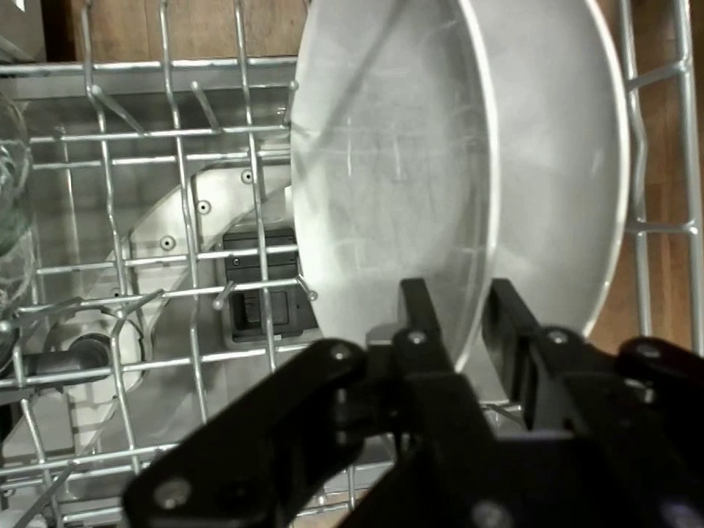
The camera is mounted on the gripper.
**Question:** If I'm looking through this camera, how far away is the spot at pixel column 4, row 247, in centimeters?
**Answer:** 20.1 centimeters

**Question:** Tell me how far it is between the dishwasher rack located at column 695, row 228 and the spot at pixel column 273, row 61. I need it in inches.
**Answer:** 9.1 inches

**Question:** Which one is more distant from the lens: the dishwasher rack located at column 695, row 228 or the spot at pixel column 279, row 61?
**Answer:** the spot at pixel column 279, row 61

